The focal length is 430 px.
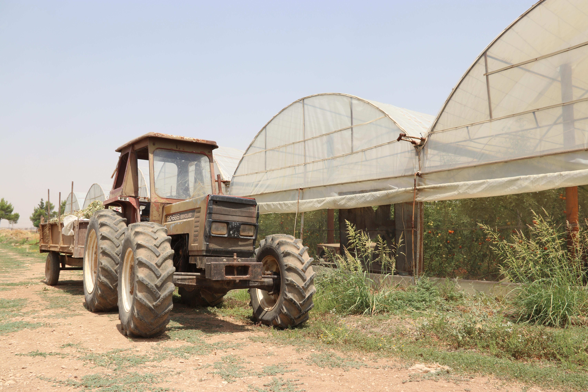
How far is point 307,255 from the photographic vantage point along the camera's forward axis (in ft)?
20.7

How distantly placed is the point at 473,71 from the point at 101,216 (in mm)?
7850

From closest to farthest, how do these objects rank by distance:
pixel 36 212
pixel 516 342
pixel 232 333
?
pixel 516 342 < pixel 232 333 < pixel 36 212

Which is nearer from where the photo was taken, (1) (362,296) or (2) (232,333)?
(2) (232,333)

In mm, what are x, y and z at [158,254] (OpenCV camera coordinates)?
(-1644, 716, 5262)

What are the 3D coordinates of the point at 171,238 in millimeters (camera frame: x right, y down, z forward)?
(-1671, 580, 5879)

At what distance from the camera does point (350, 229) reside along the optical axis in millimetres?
7648

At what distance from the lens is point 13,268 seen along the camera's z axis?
592 inches

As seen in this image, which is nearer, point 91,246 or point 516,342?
point 516,342

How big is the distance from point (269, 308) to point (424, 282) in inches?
139

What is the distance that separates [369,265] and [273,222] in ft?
13.7

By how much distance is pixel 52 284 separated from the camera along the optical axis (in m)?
10.5

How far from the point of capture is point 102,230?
692 centimetres

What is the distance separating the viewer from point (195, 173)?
748 cm

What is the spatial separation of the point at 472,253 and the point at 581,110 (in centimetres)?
342

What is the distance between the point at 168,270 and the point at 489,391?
3.61m

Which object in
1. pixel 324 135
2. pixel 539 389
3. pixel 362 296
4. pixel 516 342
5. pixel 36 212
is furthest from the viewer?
pixel 36 212

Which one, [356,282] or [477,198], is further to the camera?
[477,198]

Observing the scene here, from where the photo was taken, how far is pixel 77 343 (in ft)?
16.6

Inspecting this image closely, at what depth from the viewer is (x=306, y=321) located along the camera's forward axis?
6.35m

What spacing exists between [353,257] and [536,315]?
14.5 ft

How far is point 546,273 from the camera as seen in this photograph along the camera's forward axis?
6.61m

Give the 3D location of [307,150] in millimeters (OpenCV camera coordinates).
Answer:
(404, -1319, 12609)
